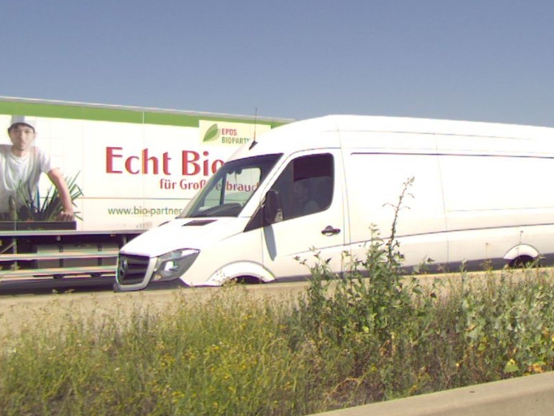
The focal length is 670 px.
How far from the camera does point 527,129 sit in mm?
9657

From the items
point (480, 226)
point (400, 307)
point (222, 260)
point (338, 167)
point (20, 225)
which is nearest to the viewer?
point (400, 307)

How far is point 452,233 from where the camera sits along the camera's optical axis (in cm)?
855

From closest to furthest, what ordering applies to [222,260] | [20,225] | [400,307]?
[400,307] → [222,260] → [20,225]

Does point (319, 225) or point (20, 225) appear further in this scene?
point (20, 225)

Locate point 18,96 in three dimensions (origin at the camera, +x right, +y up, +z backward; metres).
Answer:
(-4.93, 2.04, -12.74)

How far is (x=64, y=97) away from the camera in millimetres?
13159

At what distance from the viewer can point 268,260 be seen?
724 cm

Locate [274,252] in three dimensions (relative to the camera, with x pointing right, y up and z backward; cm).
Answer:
(-2, -47, -727)

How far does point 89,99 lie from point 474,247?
829cm

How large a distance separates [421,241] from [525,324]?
543cm

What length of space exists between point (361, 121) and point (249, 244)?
7.25 feet

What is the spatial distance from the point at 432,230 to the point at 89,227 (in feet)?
24.7

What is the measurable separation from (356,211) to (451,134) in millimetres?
1978

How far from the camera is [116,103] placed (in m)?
13.7

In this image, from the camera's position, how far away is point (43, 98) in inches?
510

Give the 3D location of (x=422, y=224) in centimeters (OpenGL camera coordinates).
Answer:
(182, -20, -833)

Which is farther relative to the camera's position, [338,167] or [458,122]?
[458,122]

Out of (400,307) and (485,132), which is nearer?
(400,307)

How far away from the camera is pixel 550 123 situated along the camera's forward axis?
1004 cm

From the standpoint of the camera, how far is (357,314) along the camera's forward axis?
12.7ft

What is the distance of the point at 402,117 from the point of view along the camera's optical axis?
8457mm

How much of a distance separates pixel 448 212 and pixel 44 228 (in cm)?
797
